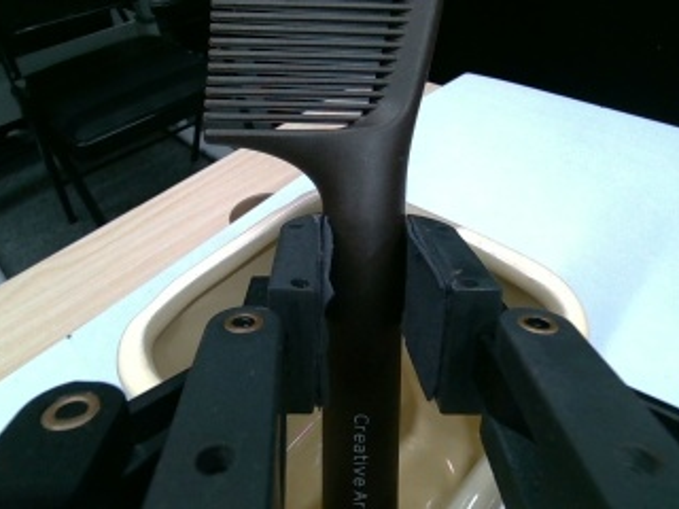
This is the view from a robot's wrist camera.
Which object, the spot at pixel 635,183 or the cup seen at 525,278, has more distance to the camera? the spot at pixel 635,183
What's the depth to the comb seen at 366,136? approx. 0.098 meters
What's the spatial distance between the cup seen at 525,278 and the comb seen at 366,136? approx. 0.049 meters
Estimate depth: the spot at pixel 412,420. approx. 0.192 meters
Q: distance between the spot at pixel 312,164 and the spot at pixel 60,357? approx. 0.196 meters
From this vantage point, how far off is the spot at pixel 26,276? approx. 0.297 meters
